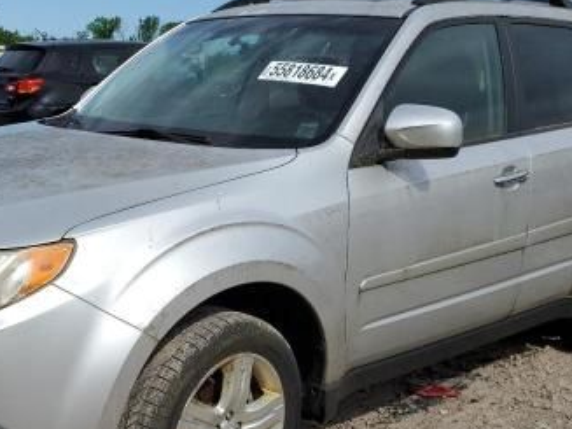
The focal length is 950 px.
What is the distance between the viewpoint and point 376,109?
137 inches

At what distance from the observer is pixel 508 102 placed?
13.7 feet

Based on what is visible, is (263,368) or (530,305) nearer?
(263,368)

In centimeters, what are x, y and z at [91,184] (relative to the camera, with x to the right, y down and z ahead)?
(-60, -9, 290)

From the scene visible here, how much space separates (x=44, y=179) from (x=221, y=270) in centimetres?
65

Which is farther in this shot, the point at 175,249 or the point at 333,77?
the point at 333,77

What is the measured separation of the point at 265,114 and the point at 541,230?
1432mm

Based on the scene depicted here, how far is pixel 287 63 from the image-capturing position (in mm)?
3734

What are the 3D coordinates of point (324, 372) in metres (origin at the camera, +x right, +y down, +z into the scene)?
(0.13, 0.55, 3.33)

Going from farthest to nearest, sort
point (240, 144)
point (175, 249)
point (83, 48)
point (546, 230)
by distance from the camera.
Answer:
point (83, 48), point (546, 230), point (240, 144), point (175, 249)

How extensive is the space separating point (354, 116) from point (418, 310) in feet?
2.62

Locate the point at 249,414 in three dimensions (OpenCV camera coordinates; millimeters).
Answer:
(-118, 640, 3040)

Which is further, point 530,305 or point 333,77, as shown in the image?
point 530,305

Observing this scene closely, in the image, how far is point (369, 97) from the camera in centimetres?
349

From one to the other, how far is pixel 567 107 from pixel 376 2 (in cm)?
110

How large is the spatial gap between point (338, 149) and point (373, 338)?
0.71 metres

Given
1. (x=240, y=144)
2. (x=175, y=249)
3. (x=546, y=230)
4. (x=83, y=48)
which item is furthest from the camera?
(x=83, y=48)

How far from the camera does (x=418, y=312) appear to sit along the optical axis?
12.0 ft

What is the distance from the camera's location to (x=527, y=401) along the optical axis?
4418 millimetres

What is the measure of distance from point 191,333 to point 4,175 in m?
0.83

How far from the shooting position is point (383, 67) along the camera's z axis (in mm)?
3581

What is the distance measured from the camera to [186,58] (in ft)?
13.6

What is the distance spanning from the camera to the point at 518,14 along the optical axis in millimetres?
4428
